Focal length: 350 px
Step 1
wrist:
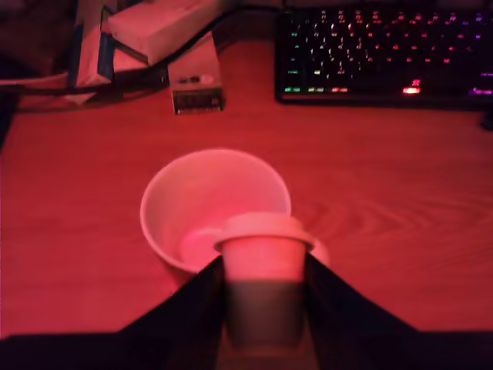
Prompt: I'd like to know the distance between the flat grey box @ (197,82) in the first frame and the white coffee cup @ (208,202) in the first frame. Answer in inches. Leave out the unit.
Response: 6.0

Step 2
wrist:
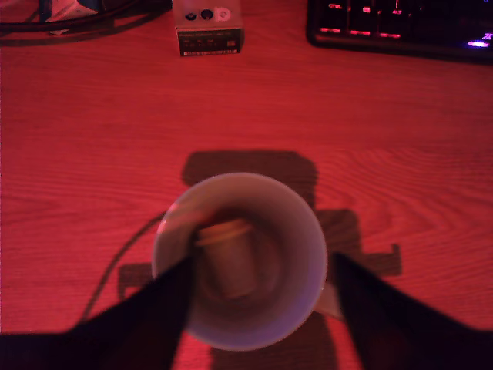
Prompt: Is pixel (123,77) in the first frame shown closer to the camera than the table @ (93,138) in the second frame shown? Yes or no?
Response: no

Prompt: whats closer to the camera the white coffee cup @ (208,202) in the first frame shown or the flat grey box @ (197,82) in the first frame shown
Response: white coffee cup

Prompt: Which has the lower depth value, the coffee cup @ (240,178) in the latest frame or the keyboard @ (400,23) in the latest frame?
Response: coffee cup

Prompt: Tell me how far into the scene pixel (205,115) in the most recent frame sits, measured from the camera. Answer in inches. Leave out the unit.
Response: 10.8

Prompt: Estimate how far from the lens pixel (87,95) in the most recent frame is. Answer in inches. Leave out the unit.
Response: 10.8

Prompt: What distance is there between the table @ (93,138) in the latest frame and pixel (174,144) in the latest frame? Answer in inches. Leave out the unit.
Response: 2.4

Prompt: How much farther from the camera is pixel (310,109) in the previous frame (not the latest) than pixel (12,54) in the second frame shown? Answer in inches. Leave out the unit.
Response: 3.4

